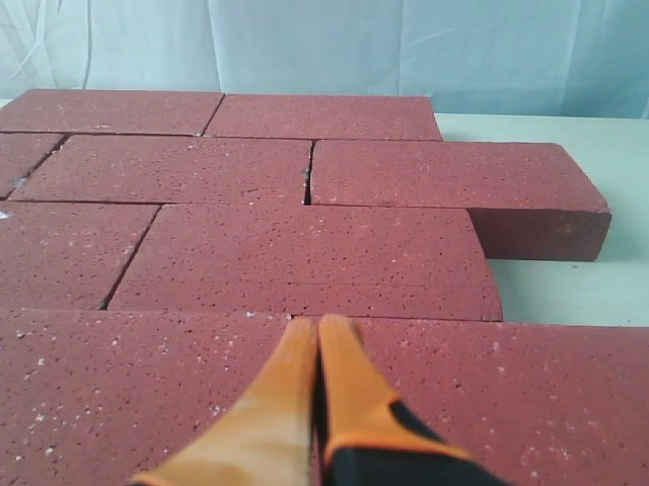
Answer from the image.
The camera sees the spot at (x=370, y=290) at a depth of 317 millimeters.
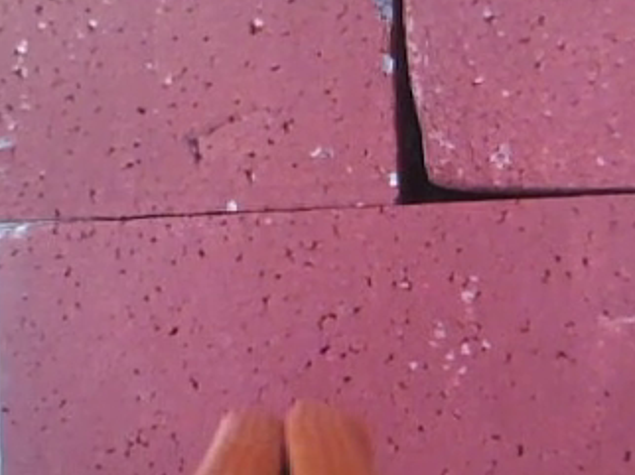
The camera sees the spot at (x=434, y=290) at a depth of 231 millimeters.
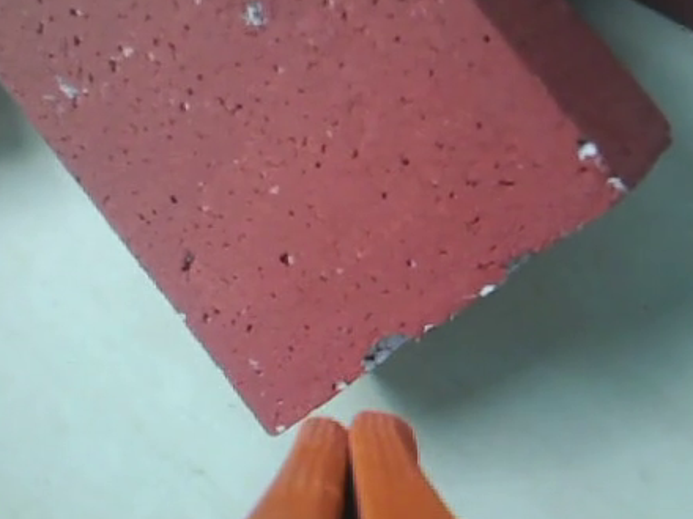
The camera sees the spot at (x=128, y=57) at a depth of 195 millimeters.
